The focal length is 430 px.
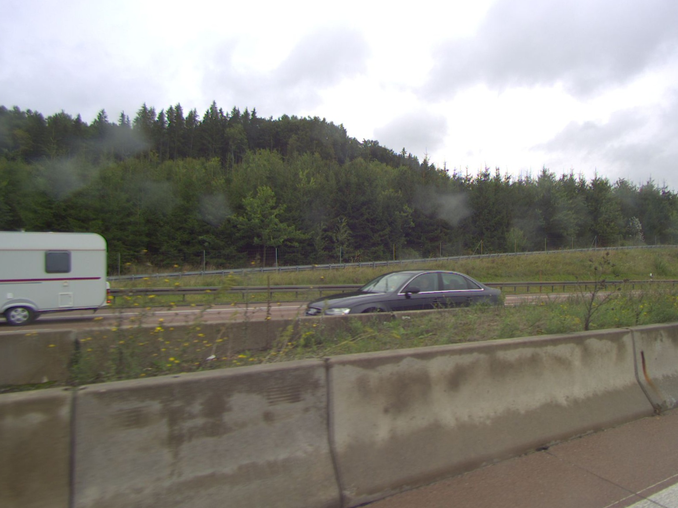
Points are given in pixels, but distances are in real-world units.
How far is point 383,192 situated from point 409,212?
14.0 ft

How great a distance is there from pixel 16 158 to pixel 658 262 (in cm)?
6937

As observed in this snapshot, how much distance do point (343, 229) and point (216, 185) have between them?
37.9 feet

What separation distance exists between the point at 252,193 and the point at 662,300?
117ft

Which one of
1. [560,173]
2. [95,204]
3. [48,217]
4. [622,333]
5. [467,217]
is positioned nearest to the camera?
[622,333]

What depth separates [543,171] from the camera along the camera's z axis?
55290 mm

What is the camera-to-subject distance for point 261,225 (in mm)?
35556

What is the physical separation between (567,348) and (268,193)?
3388 centimetres

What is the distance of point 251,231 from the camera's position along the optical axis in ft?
123

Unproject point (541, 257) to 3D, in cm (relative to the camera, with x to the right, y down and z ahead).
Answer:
(1948, 33, 4058)

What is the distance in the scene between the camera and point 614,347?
13.8 ft

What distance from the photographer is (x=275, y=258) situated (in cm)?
3739

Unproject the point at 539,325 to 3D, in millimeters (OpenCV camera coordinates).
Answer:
(2082, 711, 4369)

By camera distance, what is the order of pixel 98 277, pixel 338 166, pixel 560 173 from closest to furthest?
1. pixel 98 277
2. pixel 338 166
3. pixel 560 173

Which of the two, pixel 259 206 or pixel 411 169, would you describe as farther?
pixel 411 169

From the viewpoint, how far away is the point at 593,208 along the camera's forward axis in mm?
63812

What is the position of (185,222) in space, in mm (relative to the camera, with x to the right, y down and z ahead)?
(-11927, -2406, 34649)

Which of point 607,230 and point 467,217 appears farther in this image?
point 607,230

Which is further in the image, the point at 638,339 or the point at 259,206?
the point at 259,206

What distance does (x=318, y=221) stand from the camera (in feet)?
130

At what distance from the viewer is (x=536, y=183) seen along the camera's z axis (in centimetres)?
5412

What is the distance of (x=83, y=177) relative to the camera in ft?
119

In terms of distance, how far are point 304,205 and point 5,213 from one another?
27.4m
